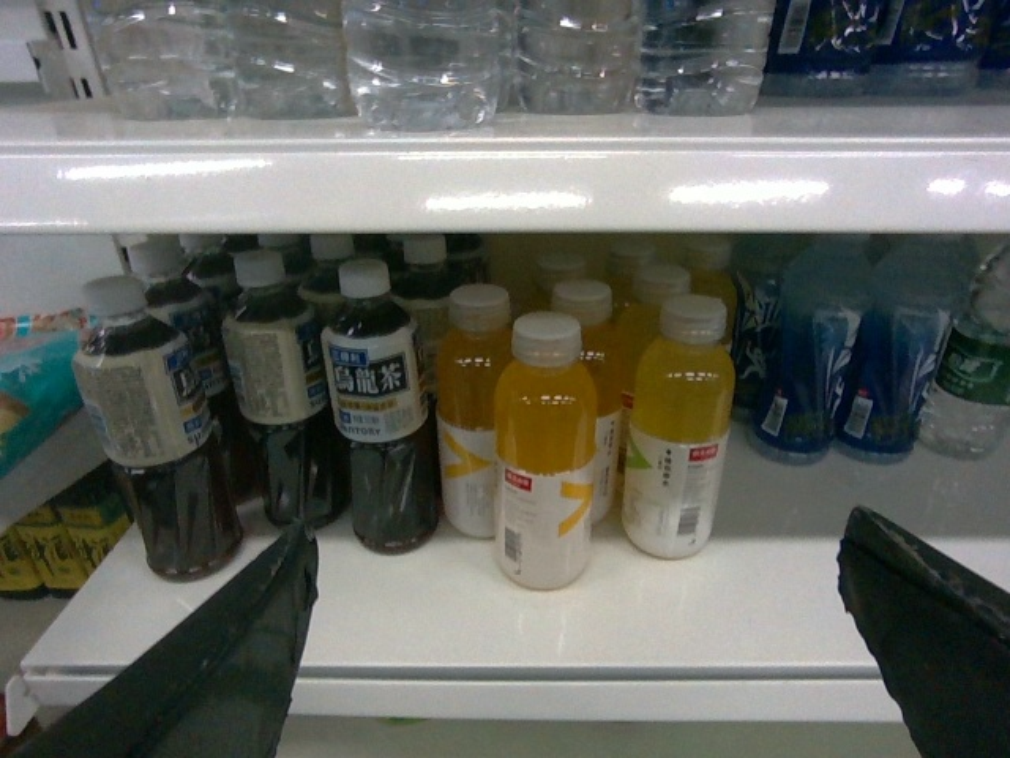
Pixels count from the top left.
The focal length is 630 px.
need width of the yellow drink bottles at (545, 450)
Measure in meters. about 0.060 meters
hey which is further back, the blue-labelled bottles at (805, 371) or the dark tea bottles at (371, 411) the blue-labelled bottles
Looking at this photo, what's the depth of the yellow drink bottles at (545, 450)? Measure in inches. about 14.6 inches
